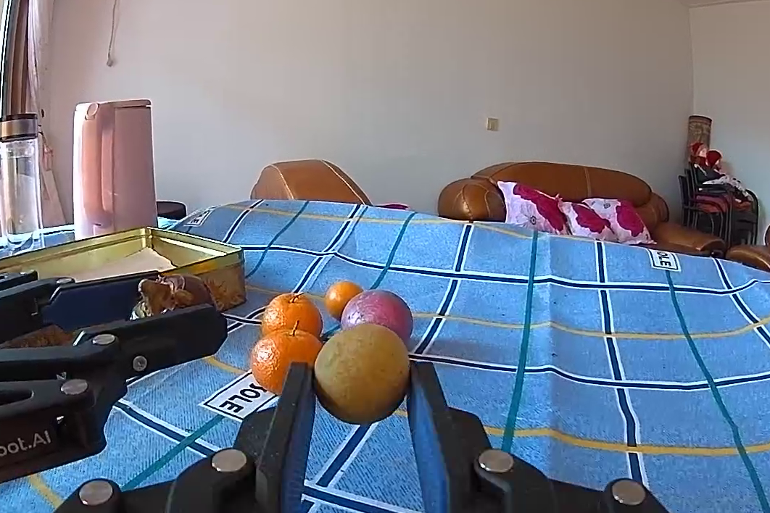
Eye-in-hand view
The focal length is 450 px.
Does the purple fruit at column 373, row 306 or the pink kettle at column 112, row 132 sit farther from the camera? The pink kettle.
